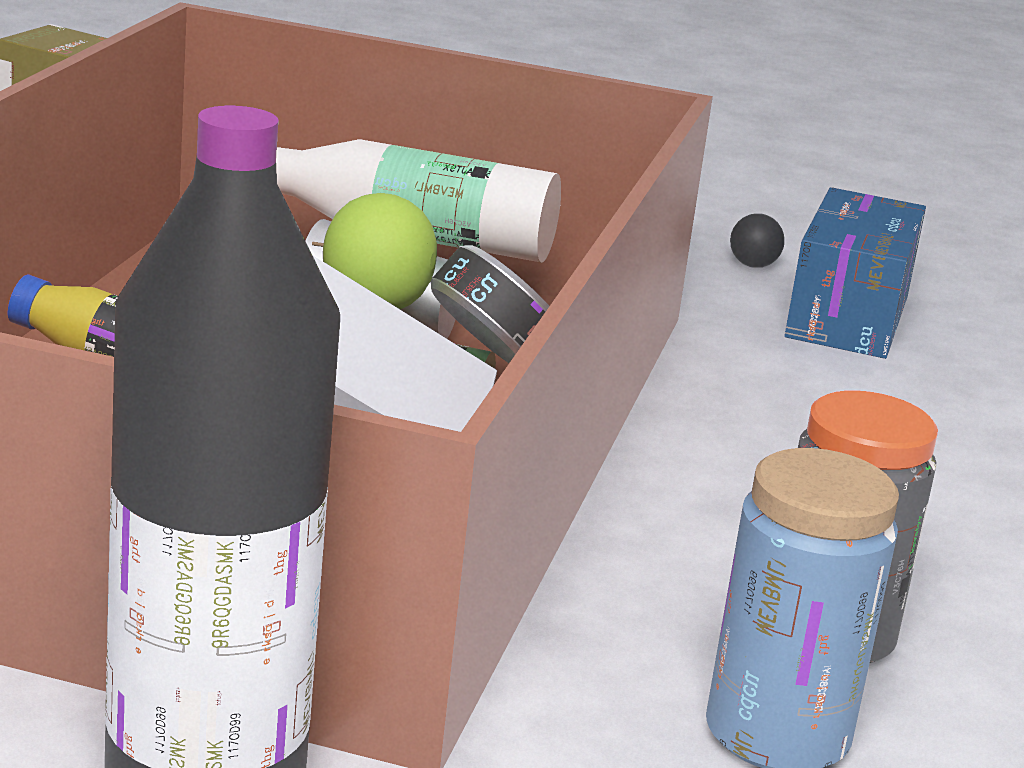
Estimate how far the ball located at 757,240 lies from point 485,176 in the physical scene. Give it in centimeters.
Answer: 31.8
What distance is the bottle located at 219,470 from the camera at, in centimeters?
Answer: 74.7
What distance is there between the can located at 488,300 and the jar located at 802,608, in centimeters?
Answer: 34.1
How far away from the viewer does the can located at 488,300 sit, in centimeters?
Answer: 114.9
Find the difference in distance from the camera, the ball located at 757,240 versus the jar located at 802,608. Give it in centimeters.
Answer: 63.6
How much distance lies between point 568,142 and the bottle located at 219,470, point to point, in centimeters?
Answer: 68.8
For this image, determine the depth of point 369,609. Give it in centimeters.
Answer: 86.7
